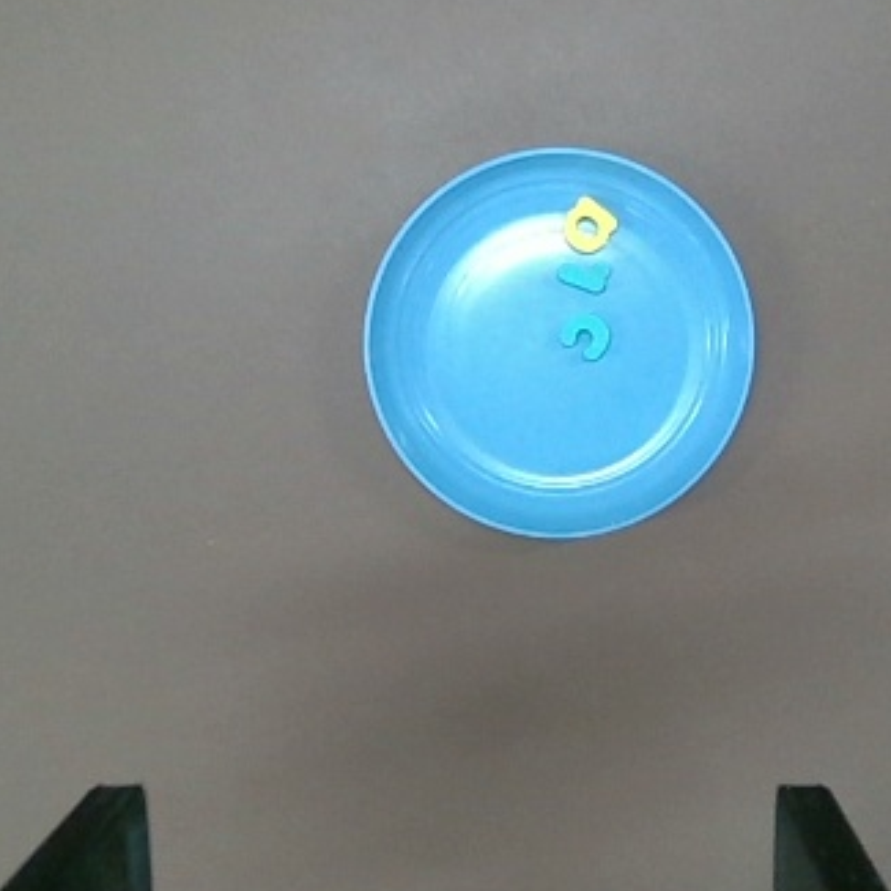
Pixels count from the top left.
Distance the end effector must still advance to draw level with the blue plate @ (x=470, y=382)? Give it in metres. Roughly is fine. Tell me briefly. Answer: About 0.40 m along the axis.
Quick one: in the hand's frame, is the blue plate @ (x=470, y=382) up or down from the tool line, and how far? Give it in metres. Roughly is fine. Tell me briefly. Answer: Move 0.04 m up.
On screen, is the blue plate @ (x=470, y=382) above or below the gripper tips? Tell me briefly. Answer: In the picture, the blue plate @ (x=470, y=382) is above the gripper tips.
